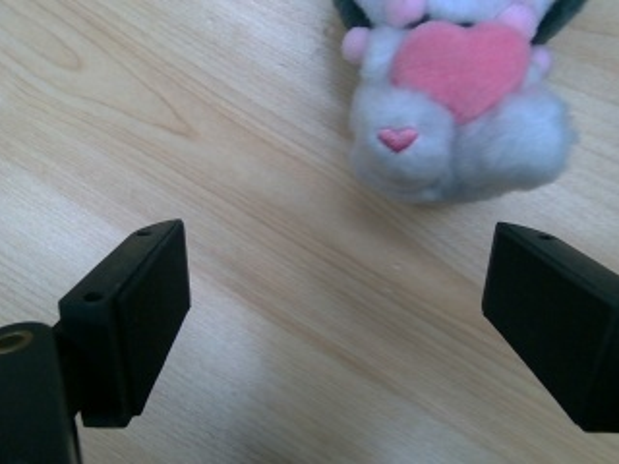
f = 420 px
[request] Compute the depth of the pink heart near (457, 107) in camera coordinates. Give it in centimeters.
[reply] The camera is 10 centimeters from the pink heart near (457, 107).
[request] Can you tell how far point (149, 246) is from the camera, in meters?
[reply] I'd say 0.08 meters.
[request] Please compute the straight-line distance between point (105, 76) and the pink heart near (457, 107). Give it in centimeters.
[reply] Looks like 12 centimeters.
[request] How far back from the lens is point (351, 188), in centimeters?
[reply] I'd estimate 15 centimeters.
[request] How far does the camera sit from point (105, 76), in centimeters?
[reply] Depth: 15 centimeters.
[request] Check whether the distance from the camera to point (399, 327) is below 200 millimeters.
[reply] Yes.
